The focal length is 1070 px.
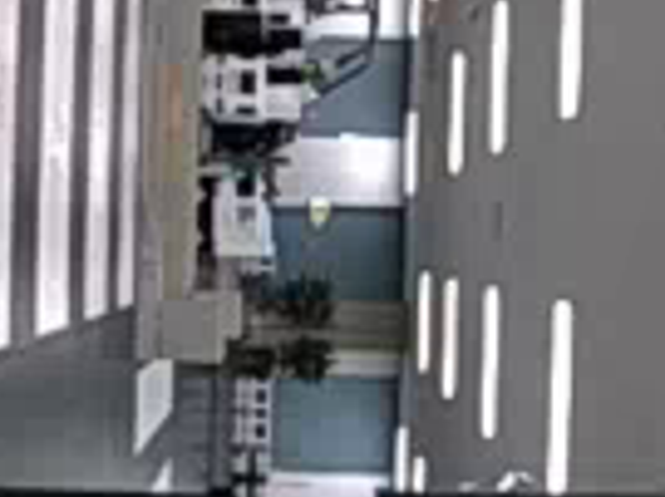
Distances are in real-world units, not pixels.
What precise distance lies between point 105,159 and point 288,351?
5900 millimetres

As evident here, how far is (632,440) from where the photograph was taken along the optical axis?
17.393 feet

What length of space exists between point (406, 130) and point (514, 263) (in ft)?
10.551

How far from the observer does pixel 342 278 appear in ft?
36.000

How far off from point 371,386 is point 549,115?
4.829 meters

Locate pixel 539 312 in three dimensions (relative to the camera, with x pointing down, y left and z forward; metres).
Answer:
(0.427, -1.355, 7.224)

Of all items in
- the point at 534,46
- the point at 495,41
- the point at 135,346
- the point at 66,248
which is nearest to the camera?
the point at 66,248

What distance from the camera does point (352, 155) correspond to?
1093.8 centimetres

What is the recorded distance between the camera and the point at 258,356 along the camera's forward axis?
10991 millimetres

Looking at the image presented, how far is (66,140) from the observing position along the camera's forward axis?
4415mm

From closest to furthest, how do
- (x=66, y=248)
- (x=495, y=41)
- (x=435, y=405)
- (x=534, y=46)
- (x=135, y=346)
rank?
1. (x=66, y=248)
2. (x=135, y=346)
3. (x=534, y=46)
4. (x=495, y=41)
5. (x=435, y=405)

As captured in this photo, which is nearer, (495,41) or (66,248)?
(66,248)

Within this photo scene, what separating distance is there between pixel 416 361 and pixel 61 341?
699.4cm

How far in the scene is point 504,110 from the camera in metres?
8.465

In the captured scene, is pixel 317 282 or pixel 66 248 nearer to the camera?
pixel 66 248

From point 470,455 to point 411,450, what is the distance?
2101 millimetres

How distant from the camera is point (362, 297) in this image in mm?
10983

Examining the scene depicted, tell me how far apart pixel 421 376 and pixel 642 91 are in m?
6.032

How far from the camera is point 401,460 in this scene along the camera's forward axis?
11153mm

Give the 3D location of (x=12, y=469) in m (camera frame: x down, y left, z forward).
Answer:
(0.787, 1.137, 3.694)

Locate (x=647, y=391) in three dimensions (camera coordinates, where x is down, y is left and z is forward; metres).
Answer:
(0.669, -1.458, 5.109)

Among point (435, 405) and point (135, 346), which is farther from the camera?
point (435, 405)

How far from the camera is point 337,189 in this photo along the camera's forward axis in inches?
431.01
